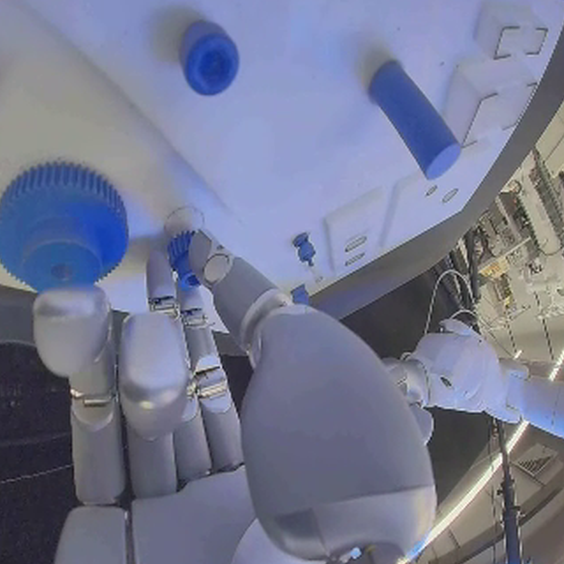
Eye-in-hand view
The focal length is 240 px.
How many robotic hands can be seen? Two
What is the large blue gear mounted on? The large blue gear is on the pale board.
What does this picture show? A silvery robotic hand is holding a small blue toothed part against a pale board fitted with other blue parts, with another robotic hand and workshop clutter in the background.
Report the point-to-point distance between the spot at <422, 226> and the spot at <196, 210>. (Unit: m) Just the number. 0.283
